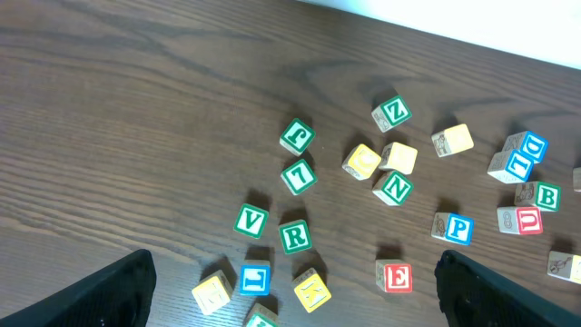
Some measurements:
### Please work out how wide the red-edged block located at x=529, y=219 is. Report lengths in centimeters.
2.8 cm

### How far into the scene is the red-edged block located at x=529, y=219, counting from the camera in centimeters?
34.0 cm

